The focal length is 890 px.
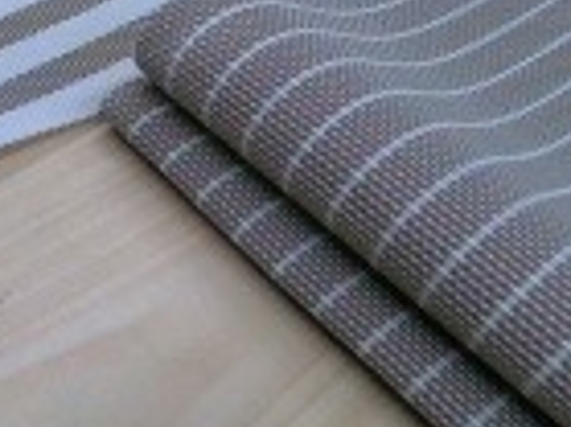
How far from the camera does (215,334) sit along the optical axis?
199 millimetres

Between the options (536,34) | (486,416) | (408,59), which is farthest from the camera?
(536,34)

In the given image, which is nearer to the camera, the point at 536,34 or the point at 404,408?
the point at 404,408

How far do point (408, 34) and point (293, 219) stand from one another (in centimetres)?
9.0

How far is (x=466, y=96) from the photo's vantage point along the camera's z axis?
0.261 m

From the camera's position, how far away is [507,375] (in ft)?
0.609

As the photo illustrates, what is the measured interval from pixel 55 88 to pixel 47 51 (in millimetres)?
15

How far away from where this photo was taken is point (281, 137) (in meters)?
0.201

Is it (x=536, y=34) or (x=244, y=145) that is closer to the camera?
(x=244, y=145)

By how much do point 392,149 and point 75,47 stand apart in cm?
10.0

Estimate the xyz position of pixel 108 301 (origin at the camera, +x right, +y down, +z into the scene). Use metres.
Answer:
(-0.039, 0.020, 0.197)

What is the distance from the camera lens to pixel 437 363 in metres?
0.195

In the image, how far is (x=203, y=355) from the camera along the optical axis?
19.5 centimetres

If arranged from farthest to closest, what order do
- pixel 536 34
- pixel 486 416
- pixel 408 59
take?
1. pixel 536 34
2. pixel 408 59
3. pixel 486 416

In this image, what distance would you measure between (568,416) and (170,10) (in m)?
0.122

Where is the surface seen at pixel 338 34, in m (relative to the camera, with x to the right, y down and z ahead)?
(0.012, -0.044, 0.236)

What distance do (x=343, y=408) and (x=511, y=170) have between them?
64 mm

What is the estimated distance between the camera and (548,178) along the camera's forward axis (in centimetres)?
23.3

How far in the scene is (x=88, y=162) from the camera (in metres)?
0.223

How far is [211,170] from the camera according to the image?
8.49 inches

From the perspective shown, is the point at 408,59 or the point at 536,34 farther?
the point at 536,34

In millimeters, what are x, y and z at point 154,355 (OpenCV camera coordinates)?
(-28, 31, 192)
